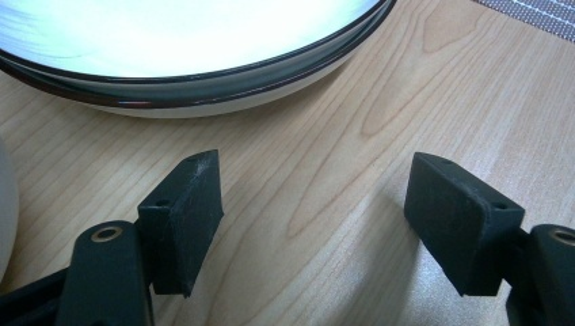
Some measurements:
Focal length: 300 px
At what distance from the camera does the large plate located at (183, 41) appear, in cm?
12.7 cm.
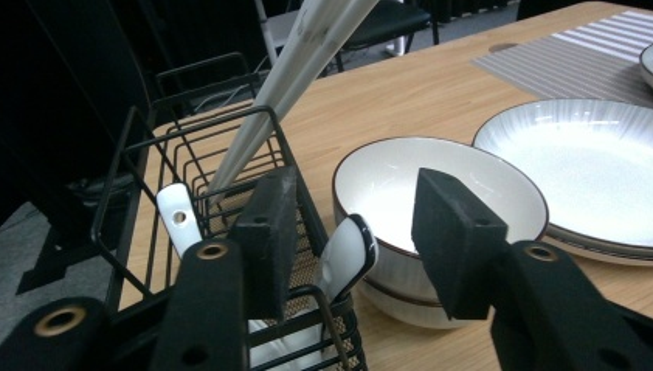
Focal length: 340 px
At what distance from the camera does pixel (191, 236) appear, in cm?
17.2 cm.
